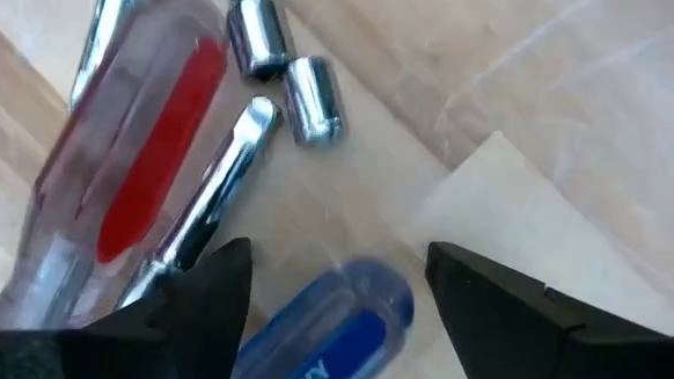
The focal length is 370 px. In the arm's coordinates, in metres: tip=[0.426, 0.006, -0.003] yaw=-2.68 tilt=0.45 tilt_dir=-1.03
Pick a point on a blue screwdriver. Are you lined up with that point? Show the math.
Blue screwdriver: pixel (321, 330)
Going straight down, the gripper lands at: (344, 255)
Offset right in the image ≈ -0.006 m
Offset up in the image ≈ -0.019 m
Image right, in the arm's axes = (cos(yaw), sin(yaw)) = (cos(-2.68), sin(-2.68)) = (-0.895, -0.445)
Image up, in the arm's axes = (-sin(yaw), cos(yaw)) = (0.445, -0.895)
Move = offset right * image right + offset up * image up = -0.006 * (-0.895, -0.445) + (-0.019) * (0.445, -0.895) = (-0.003, 0.020) m
New position = tip + move = (0.426, 0.006) + (-0.003, 0.020) = (0.423, 0.026) m
Distance to move = sqrt((-0.003)^2 + 0.020^2) = 0.02022 m
Lined up (within 0.02 m)? 0.02022 >= 0.02, so no
